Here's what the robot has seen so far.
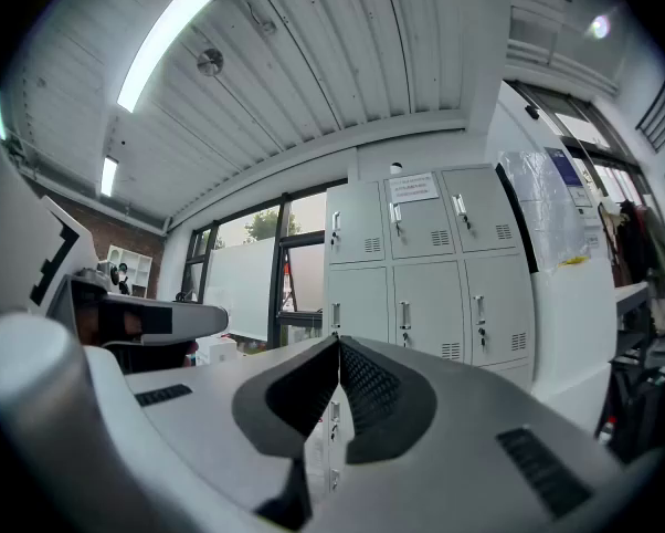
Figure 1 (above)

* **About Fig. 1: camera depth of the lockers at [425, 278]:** 62 cm
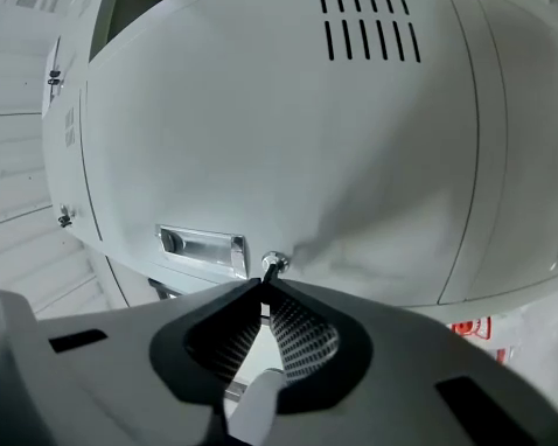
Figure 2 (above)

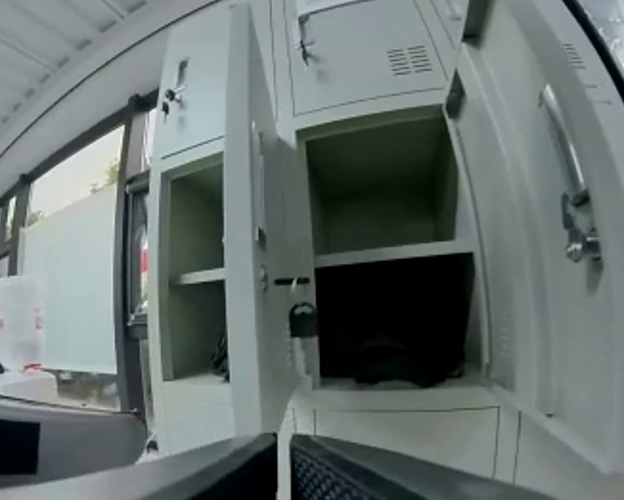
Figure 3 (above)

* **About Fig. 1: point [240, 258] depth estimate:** 226 cm
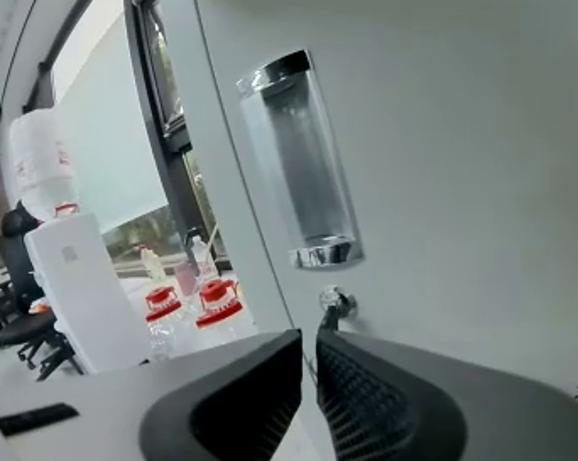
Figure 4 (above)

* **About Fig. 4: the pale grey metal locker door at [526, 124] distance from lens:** 7 cm
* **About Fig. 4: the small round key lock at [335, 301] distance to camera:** 14 cm
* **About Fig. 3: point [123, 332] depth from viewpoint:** 135 cm
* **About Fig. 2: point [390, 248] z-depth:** 12 cm
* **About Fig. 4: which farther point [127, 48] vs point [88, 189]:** point [88, 189]
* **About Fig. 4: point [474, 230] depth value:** 10 cm
